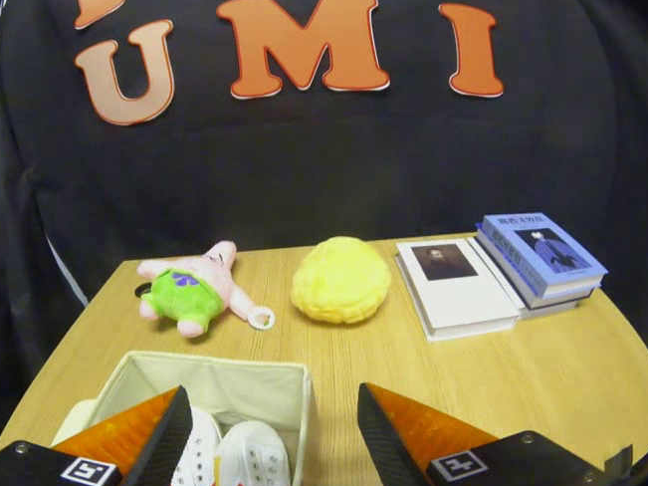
Depth of the pale wooden worktop at pixel (503, 374) from the viewer? No need to be exact. Don't guess: give "not visible" if it isn't shown.
Answer: 38cm
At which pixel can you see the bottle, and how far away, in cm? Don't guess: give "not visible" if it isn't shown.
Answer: not visible
